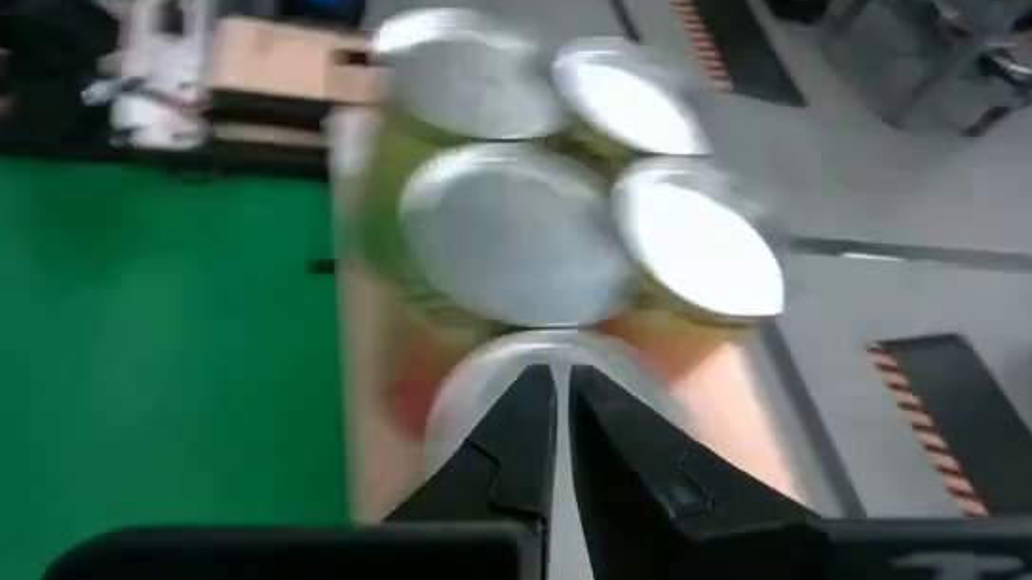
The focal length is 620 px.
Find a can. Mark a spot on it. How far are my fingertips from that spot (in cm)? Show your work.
Where the fingertips would meet: pixel (570, 396), depth ≈ 10.9 cm
Can: pixel (696, 231), depth ≈ 20.5 cm
Ahead = object depth − fingertip depth = 20.5 − 10.9 = 9.6 cm
Right of the fingertips ≈ 5.1 cm
Down from the fingertips ≈ -3.8 cm
Distance = √(ahead² + right² + down²) = √(9.6² + 5.1² + (-3.8)²) = 11.5 cm
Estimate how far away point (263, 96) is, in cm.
48.7
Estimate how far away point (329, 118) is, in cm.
49.1
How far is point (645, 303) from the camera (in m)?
0.195
